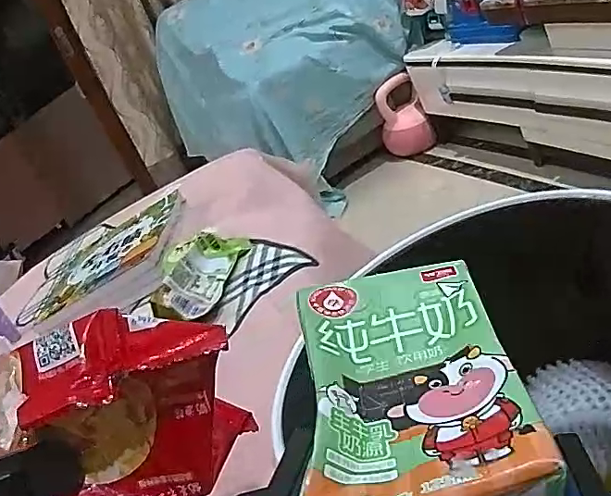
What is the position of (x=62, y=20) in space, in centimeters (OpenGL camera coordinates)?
(-115.1, 102.9, -229.6)

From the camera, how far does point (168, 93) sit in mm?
2354

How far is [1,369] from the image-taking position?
15.18 inches

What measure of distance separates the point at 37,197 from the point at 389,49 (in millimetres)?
2940

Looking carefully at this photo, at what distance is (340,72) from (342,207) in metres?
0.42

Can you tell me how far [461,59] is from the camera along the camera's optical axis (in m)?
1.40

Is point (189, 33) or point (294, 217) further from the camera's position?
point (189, 33)

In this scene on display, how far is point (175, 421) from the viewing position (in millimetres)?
173

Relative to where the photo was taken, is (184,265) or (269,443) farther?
(184,265)

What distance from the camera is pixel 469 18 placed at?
4.634 feet

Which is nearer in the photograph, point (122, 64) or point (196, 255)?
point (196, 255)

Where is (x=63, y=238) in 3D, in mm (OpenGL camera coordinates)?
(-1688, 94, -3700)

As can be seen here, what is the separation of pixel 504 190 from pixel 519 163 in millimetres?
123

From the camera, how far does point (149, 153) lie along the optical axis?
2512mm

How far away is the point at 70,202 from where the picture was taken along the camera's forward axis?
3791 millimetres

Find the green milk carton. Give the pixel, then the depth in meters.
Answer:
[430,430], 0.095 meters

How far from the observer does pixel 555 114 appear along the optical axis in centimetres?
117.1

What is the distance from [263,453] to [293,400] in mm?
32
